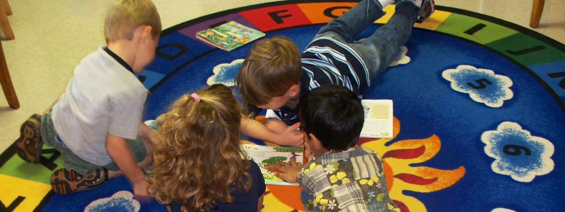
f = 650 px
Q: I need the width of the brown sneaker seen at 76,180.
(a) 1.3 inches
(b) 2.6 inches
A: b
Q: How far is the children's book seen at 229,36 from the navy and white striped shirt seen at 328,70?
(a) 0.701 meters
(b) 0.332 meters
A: a
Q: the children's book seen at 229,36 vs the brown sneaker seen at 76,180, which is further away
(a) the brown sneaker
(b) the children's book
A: b
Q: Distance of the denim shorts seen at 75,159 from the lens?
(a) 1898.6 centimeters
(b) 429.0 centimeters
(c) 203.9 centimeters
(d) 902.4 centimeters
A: c
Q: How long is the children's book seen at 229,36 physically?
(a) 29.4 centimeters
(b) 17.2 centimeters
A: a
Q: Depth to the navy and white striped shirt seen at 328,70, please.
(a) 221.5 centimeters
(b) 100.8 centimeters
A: a
